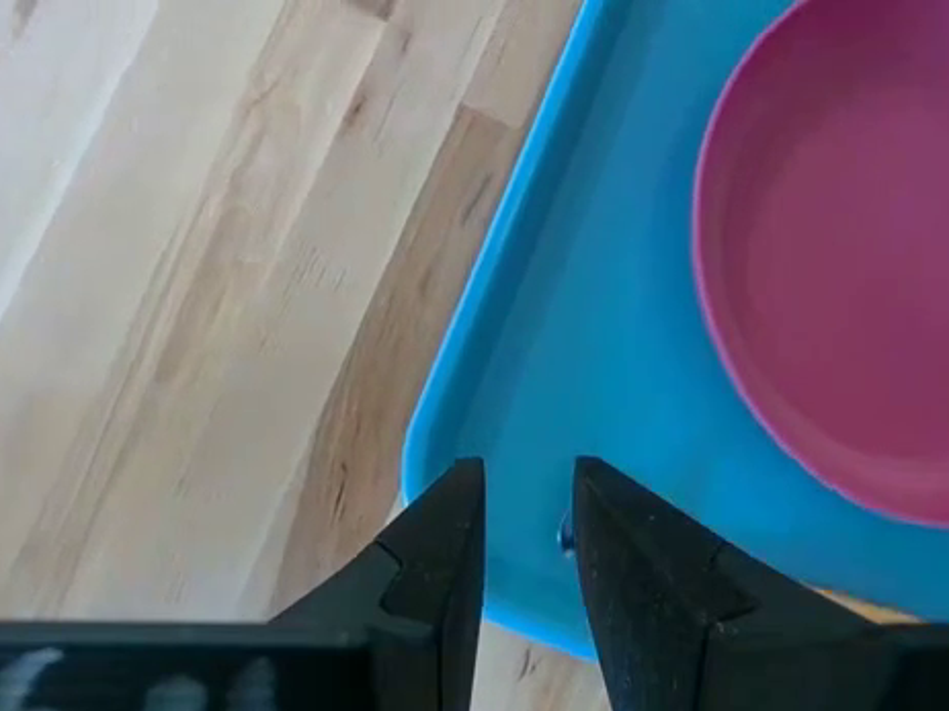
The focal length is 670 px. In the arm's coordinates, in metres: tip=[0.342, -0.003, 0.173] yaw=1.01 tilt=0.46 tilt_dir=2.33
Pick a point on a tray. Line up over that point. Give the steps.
Tray: pixel (579, 371)
Spot straight below the gripper: (449, 459)
Gap right in the image ≈ 0.058 m
Gap up in the image ≈ 0.039 m
Image right, in the arm's axes = (cos(yaw), sin(yaw)) = (cos(1.01), sin(1.01)) = (0.532, 0.847)
Image up, in the arm's axes = (-sin(yaw), cos(yaw)) = (-0.847, 0.532)
Move = gap right · image right + gap up · image up = 0.058 · (0.532, 0.847) + 0.039 · (-0.847, 0.532) = (-0.002, 0.070) m
New position = tip + move = (0.342, -0.003) + (-0.002, 0.070) = (0.340, 0.067) m
Distance to move = √((-0.002)² + 0.070²) = 0.070 m
Already lined up (within 0.02 m)? 0.070 ≥ 0.02, so no
